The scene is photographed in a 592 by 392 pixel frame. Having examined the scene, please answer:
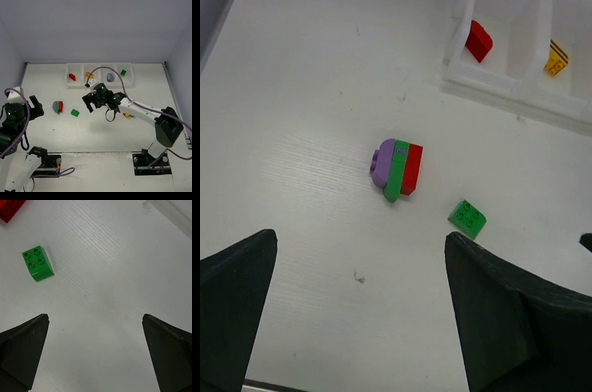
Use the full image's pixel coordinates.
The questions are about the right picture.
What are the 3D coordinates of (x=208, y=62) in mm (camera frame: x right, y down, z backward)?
(-267, -190, -433)

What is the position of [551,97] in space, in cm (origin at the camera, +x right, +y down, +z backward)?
(23.1, -14.8, -49.6)

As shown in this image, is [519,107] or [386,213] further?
[519,107]

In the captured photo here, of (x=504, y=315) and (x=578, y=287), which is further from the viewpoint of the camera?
(x=578, y=287)

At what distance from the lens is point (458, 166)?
478mm

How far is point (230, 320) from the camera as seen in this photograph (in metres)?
0.098

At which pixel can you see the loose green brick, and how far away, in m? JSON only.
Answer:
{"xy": [468, 215], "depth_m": 0.440}

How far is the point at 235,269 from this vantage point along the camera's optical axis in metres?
0.101

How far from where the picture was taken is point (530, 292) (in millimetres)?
80

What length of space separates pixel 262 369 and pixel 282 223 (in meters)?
0.174

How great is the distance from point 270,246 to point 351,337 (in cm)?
29.2

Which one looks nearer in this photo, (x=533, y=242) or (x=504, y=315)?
(x=504, y=315)

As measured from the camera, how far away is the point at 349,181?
435mm

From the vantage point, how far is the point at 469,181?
476mm

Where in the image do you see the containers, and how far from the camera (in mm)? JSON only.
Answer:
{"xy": [519, 90], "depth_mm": 491}

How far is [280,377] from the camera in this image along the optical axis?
35.7 cm

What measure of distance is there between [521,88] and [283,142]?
0.355 m

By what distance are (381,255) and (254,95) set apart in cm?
28.4

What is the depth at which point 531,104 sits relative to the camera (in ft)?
1.656
